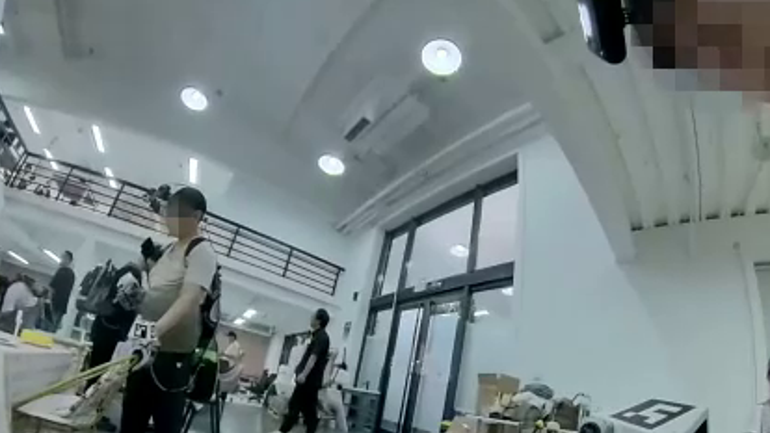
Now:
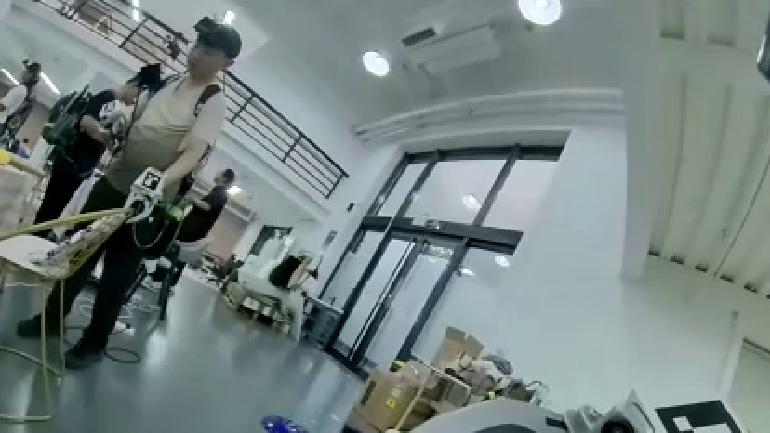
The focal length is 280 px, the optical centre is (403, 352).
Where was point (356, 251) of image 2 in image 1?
[374, 333]
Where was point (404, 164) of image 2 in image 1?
[388, 241]
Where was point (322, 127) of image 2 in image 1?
[307, 234]
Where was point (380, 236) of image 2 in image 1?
[390, 313]
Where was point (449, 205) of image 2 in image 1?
[441, 262]
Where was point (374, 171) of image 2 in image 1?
[365, 257]
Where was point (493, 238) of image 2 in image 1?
[490, 277]
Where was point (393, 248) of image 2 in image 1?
[405, 319]
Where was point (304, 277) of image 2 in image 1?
[334, 372]
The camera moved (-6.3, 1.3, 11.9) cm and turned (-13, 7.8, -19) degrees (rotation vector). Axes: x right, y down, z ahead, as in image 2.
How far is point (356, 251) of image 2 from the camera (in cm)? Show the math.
In image 1: (374, 333)
Lens distortion: small
Without the rotation = (374, 333) rotated by (13, -7.8, 19) degrees = (352, 251)
Disparity in x = 352 - 356 = -4 px, too small to triangulate
Depth by eye ≈ 486.8 cm
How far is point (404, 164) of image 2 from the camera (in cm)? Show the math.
In image 1: (388, 241)
Lens distortion: too large to triangulate
Depth by eye ≈ 484.4 cm
